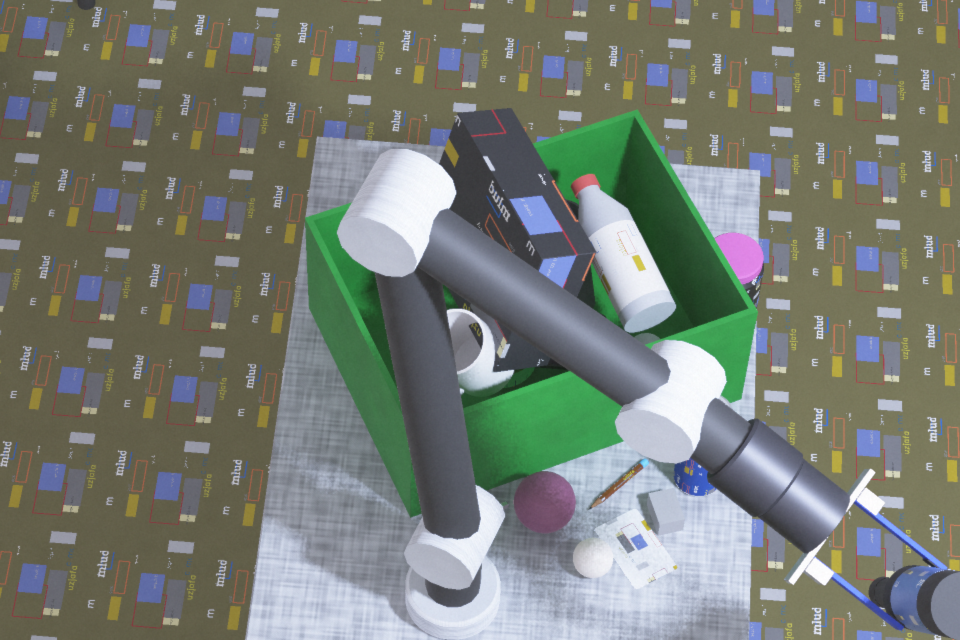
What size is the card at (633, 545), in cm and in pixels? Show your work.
Real span ≈ 8.1 cm
Opposite edges: (615, 519), (656, 578)
Span in the image = √((656 - 615)² + (578 - 519)²) = 72 px
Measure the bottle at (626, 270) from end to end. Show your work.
Real span ≈ 18.4 cm
Opposite edges: (580, 177), (654, 325)
Span in the image = √((654 - 580)² + (325 - 177)²) = 165 px
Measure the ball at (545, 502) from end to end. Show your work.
Real span ≈ 6.5 cm
Opposite edges: (545, 471), (545, 532)
Span in the image = 532 - 471 = 61 px
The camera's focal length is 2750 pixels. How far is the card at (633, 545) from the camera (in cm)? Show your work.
Distance = focal length × real span / span in the image = 2750 × 8.1 / 72 = 309.4 cm
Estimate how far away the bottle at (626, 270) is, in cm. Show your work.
Distance = focal length × real span / span in the image = 2750 × 18.4 / 165 = 306.7 cm
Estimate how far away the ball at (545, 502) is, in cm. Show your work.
Distance = focal length × real span / span in the image = 2750 × 6.5 / 61 = 293.0 cm
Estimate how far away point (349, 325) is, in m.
2.941
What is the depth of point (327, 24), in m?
4.292
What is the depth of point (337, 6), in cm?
431.4
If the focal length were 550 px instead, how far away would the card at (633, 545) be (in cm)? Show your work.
Distance = focal length × real span / span in the image = 550 × 8.1 / 72 = 61.9 cm
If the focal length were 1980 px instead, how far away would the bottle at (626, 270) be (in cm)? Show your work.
Distance = focal length × real span / span in the image = 1980 × 18.4 / 165 = 220.8 cm
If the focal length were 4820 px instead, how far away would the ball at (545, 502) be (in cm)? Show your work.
Distance = focal length × real span / span in the image = 4820 × 6.5 / 61 = 513.6 cm
